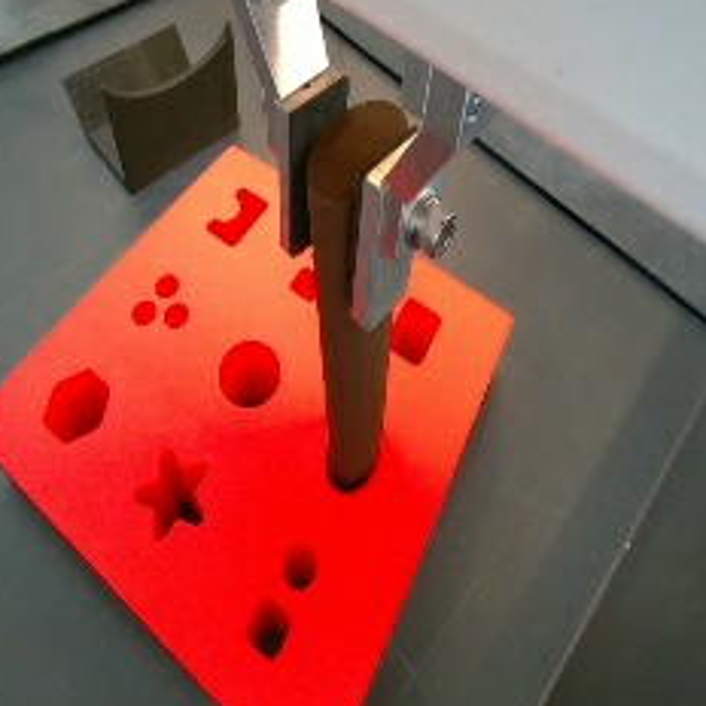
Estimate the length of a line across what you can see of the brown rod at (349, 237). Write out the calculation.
True span ≈ 14.5 cm
Endpoints: (331, 475), (360, 105)
Span in the image = √((360 - 331)² + (475 - 105)²) = 371 px
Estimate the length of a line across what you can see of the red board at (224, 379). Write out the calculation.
True span ≈ 22.5 cm
Endpoints: (111, 272), (416, 560)
Span in the image = √((416 - 111)² + (560 - 272)²) = 419 px
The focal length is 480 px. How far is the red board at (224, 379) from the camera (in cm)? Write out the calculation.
Depth = focal length × true span / span in the image = 480 × 22.5 / 419 = 25.8 cm
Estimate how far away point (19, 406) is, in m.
0.261
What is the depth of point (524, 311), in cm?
36.6
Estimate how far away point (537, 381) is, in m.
0.338
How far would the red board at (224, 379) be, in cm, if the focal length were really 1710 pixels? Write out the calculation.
Depth = focal length × true span / span in the image = 1710 × 22.5 / 419 = 91.8 cm
